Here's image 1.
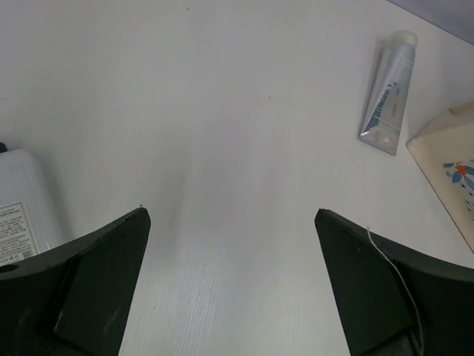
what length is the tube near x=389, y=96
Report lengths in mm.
197
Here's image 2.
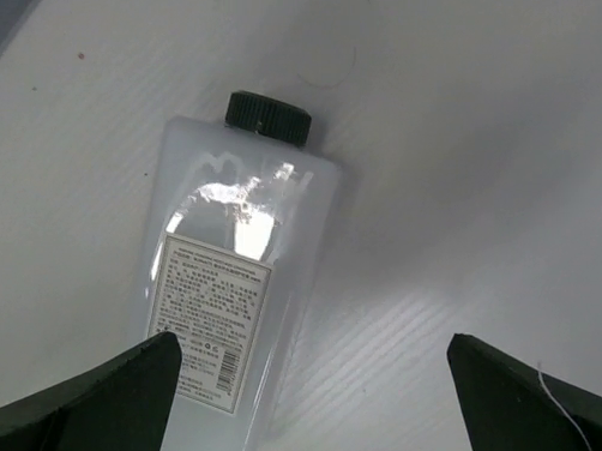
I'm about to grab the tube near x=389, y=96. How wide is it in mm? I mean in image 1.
55
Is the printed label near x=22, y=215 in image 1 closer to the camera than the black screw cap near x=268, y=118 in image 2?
no
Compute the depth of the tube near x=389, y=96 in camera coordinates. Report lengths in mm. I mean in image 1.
447
